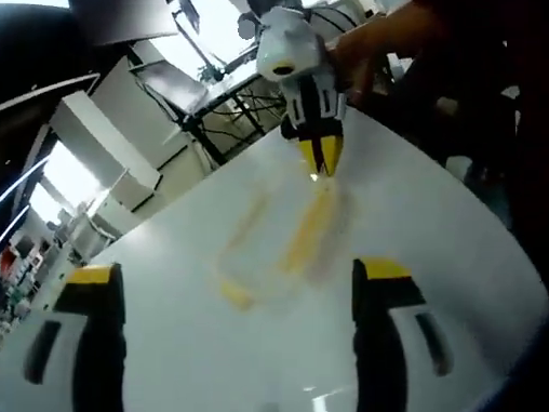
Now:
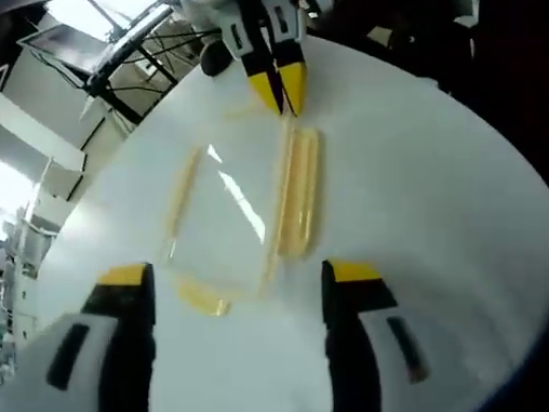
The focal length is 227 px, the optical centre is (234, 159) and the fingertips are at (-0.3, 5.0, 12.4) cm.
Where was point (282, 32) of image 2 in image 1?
[326, 111]
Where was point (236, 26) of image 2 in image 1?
[296, 101]
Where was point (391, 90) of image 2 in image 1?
[410, 168]
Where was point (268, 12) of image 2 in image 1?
[319, 93]
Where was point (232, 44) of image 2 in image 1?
[293, 115]
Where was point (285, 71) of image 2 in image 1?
[325, 141]
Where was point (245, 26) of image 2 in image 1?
[302, 102]
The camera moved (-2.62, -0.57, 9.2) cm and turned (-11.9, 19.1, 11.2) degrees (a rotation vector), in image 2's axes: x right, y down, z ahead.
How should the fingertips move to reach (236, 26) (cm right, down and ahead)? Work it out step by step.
Same point in image 1: (296, 101)
Lens distortion: too large to triangulate
Estimated depth ≈ 19.2 cm
Right of the camera ≈ 0.2 cm
Down from the camera ≈ -12.8 cm
Offset = (right, down, depth) - fingertips = (0.2, -12.8, 19.2) - (-0.3, 5.0, 12.4) = (0.5, -17.8, 6.8) cm
If I closed now, would that point be between the fingertips? no
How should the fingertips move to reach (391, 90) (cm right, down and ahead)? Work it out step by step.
Same point in image 1: (410, 168)
Lens distortion: too large to triangulate
Estimated depth ≈ 17.3 cm
Right of the camera ≈ 15.2 cm
Down from the camera ≈ -6.6 cm
Offset = (right, down, depth) - fingertips = (15.2, -6.6, 17.3) - (-0.3, 5.0, 12.4) = (15.5, -11.6, 4.9) cm
If I closed now, would that point be between the fingertips? no
